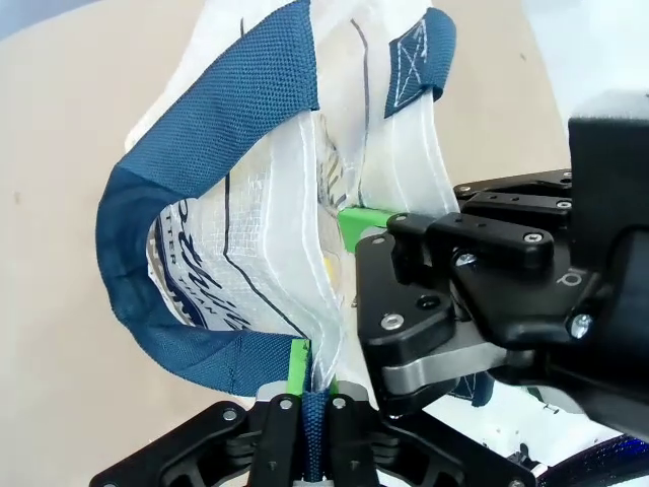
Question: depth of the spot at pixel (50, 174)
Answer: around 11.1 inches

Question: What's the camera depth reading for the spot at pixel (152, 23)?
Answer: around 11.9 inches

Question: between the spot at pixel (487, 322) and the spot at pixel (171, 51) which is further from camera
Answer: the spot at pixel (171, 51)

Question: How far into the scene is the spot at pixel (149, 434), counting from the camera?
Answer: around 13.4 inches

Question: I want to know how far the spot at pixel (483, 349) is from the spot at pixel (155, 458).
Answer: around 3.2 inches

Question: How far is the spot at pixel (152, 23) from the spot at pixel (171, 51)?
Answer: around 1.8 inches

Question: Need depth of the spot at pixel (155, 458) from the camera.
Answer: around 3.0 inches

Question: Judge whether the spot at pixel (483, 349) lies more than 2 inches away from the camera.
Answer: yes

